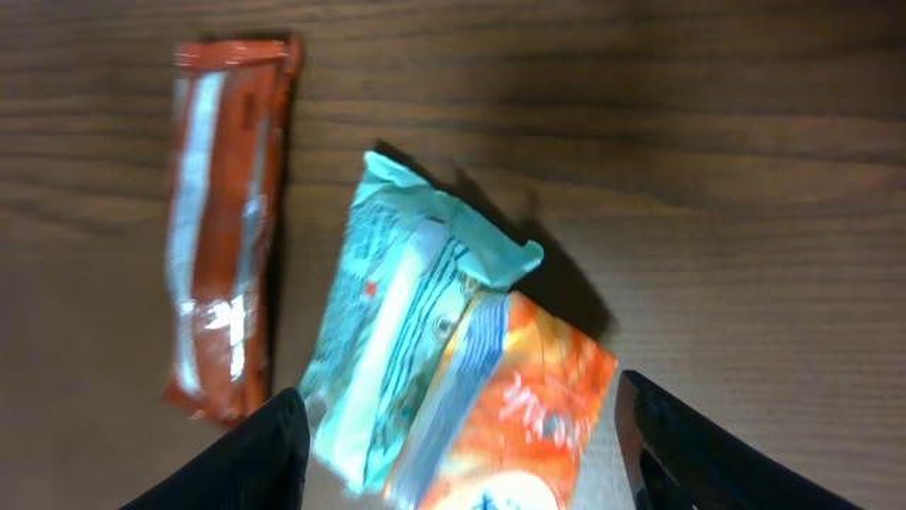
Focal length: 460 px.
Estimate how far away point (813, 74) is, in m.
0.156
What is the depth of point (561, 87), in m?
0.173
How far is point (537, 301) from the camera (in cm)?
18.1
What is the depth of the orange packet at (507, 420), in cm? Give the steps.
True size ≈ 5.2 cm
Edge pixels: (429, 387), (581, 453)
Size in the image = √((581 − 429)² + (453 − 387)²) = 166 px
Depth = focal length × true size ÷ size in the image = 460 × 5.2 ÷ 166 = 14.4 cm
